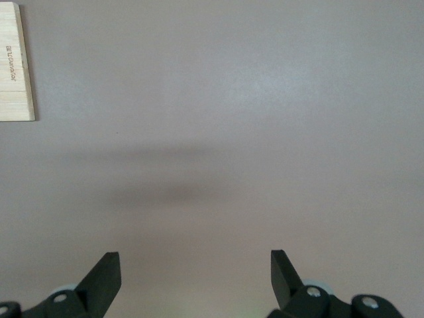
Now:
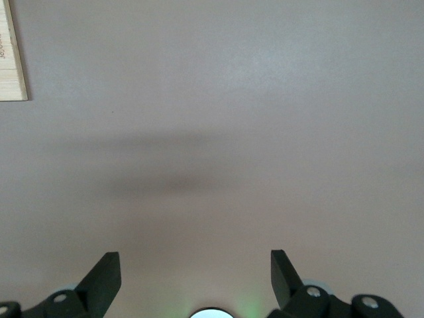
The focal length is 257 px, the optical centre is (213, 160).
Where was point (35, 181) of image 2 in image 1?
[38, 200]
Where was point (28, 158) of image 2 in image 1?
[32, 177]
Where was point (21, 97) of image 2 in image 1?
[29, 118]
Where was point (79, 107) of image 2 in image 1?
[84, 128]
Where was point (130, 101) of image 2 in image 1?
[134, 122]
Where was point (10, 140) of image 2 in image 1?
[15, 158]
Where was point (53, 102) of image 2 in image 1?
[60, 122]
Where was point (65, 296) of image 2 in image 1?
on the gripper
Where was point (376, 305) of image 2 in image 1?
on the gripper
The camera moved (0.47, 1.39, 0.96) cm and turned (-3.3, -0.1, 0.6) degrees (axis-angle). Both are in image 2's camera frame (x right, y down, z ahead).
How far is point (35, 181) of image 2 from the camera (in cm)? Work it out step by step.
In image 1: (38, 200)
Lens distortion: small
Without the rotation = (38, 200) rotated by (3.3, 0.1, -0.6) degrees = (40, 187)
Parallax in y = 187 - 181 = 6 px, too small to triangulate
Depth: about 60.3 cm
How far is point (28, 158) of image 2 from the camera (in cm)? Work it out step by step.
In image 1: (32, 177)
Lens distortion: small
Without the rotation = (32, 177) rotated by (3.3, 0.1, -0.6) degrees = (33, 164)
Parallax in y = 164 - 158 = 6 px, too small to triangulate
Depth: about 59.0 cm
